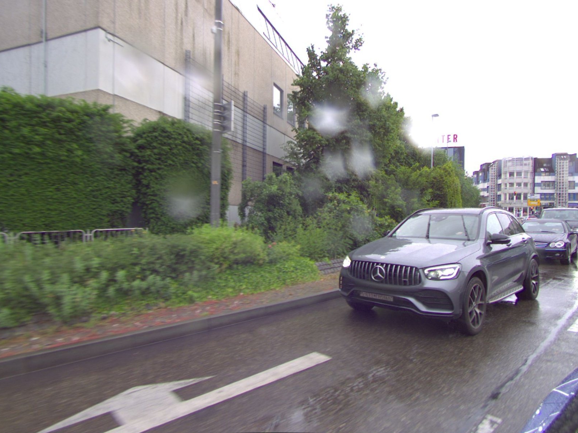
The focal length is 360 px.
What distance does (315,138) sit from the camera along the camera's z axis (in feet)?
55.8

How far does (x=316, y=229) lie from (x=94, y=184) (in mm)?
5535

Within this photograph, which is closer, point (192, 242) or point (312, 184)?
point (192, 242)

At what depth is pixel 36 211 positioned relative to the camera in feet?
25.5

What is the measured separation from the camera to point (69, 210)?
823 cm

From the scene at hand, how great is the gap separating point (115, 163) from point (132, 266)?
4.95m

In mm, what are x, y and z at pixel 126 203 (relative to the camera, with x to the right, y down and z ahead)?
(-4975, -383, 10782)

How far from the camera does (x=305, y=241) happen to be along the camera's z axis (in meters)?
8.67

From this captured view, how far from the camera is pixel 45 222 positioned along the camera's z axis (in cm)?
790

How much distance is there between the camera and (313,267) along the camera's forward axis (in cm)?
789

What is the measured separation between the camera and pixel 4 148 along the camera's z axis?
7284mm

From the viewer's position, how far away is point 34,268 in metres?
4.47

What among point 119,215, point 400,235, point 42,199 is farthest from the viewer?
point 119,215

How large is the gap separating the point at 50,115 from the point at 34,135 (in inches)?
21.7

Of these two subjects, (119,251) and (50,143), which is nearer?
(119,251)

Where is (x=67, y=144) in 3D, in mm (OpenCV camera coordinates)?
(-5112, -1604, 8097)

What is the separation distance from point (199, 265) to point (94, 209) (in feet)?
14.9

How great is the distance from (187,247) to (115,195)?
4.45 m

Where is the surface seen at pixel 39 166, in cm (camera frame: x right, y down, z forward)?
(-551, -107, 774)

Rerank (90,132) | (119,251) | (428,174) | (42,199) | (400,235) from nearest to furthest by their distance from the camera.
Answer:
(119,251) → (400,235) → (42,199) → (90,132) → (428,174)

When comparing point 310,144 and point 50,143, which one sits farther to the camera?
point 310,144

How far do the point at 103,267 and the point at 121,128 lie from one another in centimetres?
647

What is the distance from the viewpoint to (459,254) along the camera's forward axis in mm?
4524
